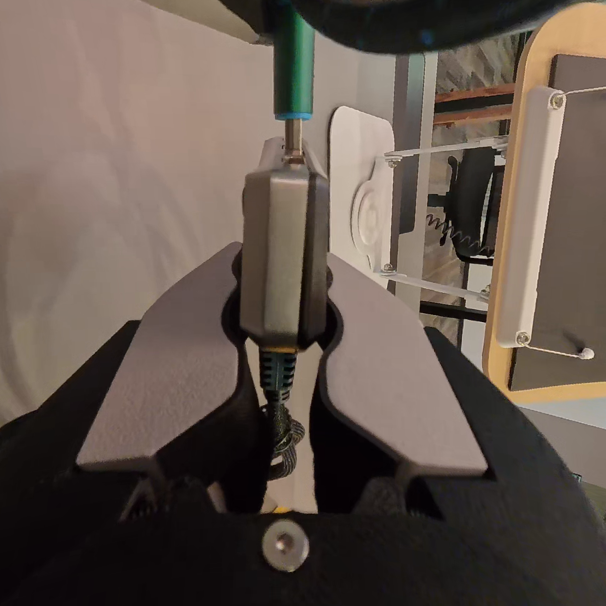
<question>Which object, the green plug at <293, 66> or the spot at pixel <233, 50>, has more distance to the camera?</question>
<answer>the spot at pixel <233, 50></answer>
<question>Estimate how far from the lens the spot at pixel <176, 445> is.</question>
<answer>6.5cm</answer>
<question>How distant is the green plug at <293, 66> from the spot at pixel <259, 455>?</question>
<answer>10.2cm</answer>
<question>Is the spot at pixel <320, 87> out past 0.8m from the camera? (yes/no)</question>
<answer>no</answer>
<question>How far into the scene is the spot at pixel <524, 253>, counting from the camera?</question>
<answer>32.1cm</answer>
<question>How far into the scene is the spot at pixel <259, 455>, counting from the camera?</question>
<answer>10.5cm</answer>
